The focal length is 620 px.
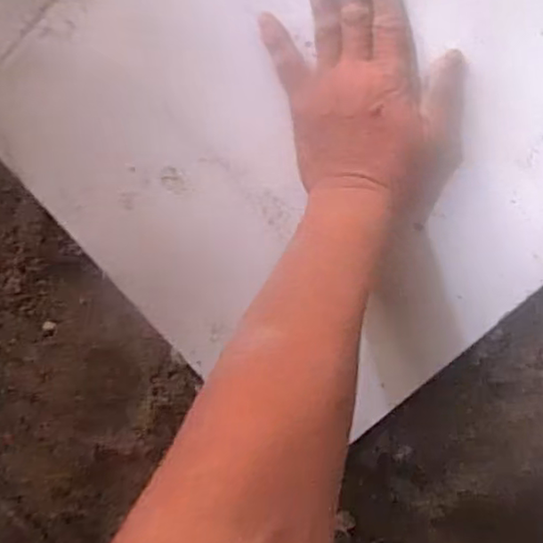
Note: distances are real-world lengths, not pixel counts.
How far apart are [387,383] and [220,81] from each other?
0.833ft

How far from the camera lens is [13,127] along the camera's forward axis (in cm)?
50.8

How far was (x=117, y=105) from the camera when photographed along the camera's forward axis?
19.04 inches

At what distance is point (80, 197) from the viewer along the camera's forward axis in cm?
50.6

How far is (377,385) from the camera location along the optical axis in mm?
466

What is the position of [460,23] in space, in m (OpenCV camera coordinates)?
(0.126, -0.167, 0.382)

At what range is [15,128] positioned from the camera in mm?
508

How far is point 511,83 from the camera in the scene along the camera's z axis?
38.0 cm

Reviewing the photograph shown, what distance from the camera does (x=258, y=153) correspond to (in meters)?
0.455

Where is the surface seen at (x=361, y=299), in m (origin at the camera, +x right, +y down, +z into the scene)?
(0.050, 0.014, 0.332)

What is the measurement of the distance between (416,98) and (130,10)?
225mm

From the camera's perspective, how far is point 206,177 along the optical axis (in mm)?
471

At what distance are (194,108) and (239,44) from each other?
0.058 meters

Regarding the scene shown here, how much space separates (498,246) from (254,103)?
20.3cm

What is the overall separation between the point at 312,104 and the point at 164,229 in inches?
6.01

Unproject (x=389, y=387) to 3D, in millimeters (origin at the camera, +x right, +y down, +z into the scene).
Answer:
(90, 85, 463)

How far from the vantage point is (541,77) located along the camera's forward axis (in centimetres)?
37.3
